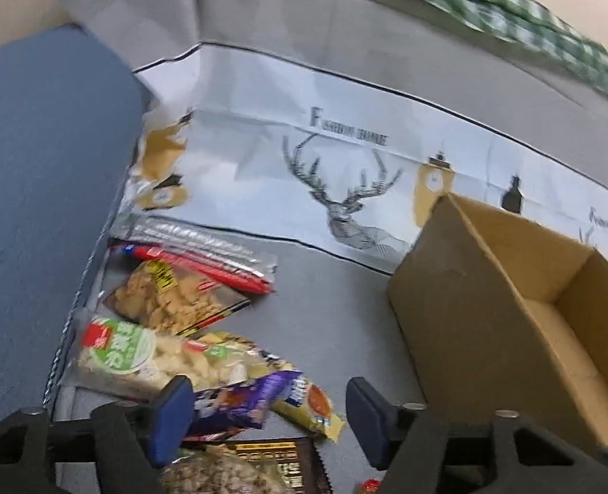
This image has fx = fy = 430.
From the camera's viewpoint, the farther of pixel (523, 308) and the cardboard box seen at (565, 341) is the cardboard box seen at (565, 341).
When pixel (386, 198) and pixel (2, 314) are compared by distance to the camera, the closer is pixel (2, 314).
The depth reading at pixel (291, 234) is 48.2cm.
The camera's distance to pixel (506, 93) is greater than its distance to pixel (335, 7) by 10.4cm.
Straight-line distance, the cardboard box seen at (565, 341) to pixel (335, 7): 54.5cm.
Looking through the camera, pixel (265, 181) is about 57.7cm away.
